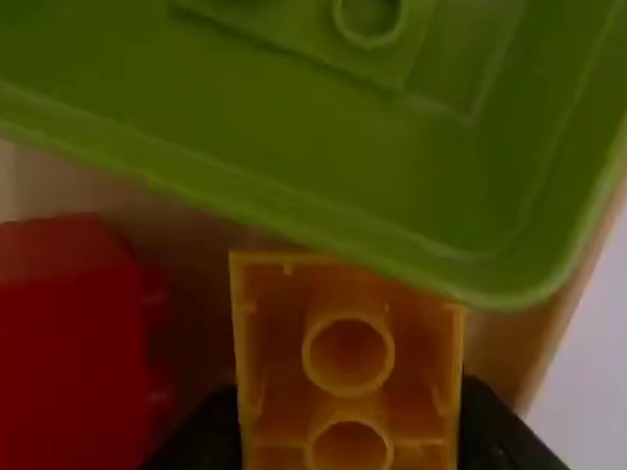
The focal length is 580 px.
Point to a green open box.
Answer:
[308, 125]

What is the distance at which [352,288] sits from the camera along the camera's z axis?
0.082m

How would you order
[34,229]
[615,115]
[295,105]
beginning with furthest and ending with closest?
[34,229] > [295,105] > [615,115]

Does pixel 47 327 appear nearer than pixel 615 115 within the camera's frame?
No

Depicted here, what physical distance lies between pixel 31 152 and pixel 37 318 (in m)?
0.034

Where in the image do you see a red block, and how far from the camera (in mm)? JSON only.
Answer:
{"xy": [58, 376], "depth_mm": 81}

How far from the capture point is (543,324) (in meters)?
0.096

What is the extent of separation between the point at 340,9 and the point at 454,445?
62 mm

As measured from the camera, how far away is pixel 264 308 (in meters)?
0.085

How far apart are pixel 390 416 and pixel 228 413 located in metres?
0.024

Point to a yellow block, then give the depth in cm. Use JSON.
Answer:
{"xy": [349, 401], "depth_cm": 8.5}

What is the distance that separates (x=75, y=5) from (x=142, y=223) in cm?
4.2

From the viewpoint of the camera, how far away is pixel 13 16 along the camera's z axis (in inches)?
2.36

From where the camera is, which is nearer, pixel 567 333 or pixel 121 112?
pixel 121 112

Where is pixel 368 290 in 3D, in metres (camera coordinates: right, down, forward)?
(0.008, 0.008, 0.082)

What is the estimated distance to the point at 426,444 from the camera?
84mm

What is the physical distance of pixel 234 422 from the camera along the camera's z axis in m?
0.085

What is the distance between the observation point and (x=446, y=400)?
8.2cm

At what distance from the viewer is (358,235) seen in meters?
0.052

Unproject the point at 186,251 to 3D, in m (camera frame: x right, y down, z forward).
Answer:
(-0.022, 0.003, 0.101)
